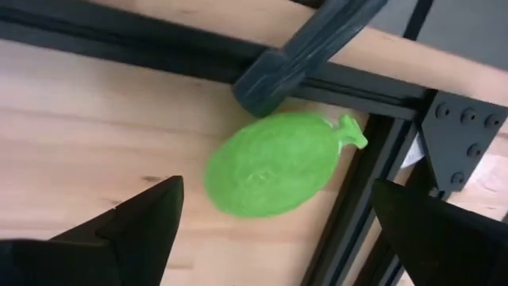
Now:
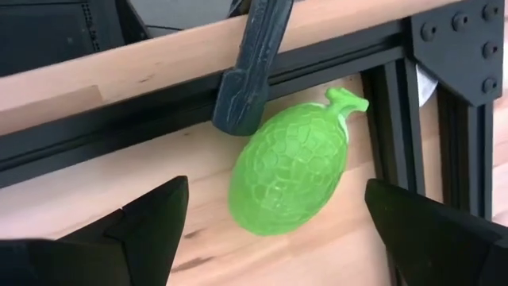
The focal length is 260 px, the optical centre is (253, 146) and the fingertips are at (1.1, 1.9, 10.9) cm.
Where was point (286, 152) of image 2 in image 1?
[286, 150]
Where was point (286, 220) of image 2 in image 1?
[252, 208]
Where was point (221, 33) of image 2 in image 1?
[283, 11]
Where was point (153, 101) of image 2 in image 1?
[187, 37]
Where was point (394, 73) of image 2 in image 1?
[398, 130]
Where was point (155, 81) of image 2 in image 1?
[196, 18]
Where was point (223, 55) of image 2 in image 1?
[274, 32]
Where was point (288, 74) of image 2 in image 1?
[319, 82]
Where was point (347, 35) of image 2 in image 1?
[384, 77]
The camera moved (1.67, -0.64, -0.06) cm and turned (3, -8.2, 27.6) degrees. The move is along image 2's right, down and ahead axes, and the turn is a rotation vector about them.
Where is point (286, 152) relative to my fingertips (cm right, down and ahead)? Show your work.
Match in image 1: (286, 150)
Lens distortion: small
Without the rotation = (286, 150) rotated by (-3, 8.2, -27.6) degrees = (325, 138)
Parallax in x = 325 - 286 = 39 px
Pixels from centre = 325 - 253 = 72 px
Depth = (focal length * move right - pixels from centre * move ahead) / parallax = (260 * 1.67 - 72 * (-0.06)) / 39 = (434.2 - (-4.32)) / 39 = 438.52 / 39 = 11.2 cm
Right of the camera = (x - centre x) * depth / focal length = (286 - 253) * 11.2 / 260 = 1.4 cm
Down from the camera = (y - centre y) * depth / focal length = (152 - 146) * 11.2 / 260 = 0.3 cm
From the fingertips = (right, down, depth) - fingertips = (1.4, 0.3, 11.2) - (1.1, 1.9, 10.9) = (0.3, -1.6, 0.3) cm
Between the fingers? maybe
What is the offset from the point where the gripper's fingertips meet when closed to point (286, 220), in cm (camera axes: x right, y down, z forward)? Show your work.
Match in image 1: (252, 208)
Lens distortion: small
Without the rotation = (252, 208) rotated by (-3, 8.2, -27.6) degrees = (321, 208)
Parallax in x = 321 - 286 = 35 px
Pixels from centre = 321 - 253 = 68 px
Depth = (focal length * move right - pixels from centre * move ahead) / parallax = (260 * 1.67 - 68 * (-0.06)) / 35 = (434.2 - (-4.08)) / 35 = 438.28 / 35 = 12.5 cm
Right of the camera = (x - centre x) * depth / focal length = (286 - 253) * 12.5 / 260 = 1.6 cm
Down from the camera = (y - centre y) * depth / focal length = (220 - 146) * 12.5 / 260 = 3.6 cm
From the fingertips = (right, down, depth) - fingertips = (1.6, 3.6, 12.5) - (1.1, 1.9, 10.9) = (0.5, 1.7, 1.6) cm
Between the fingers? no
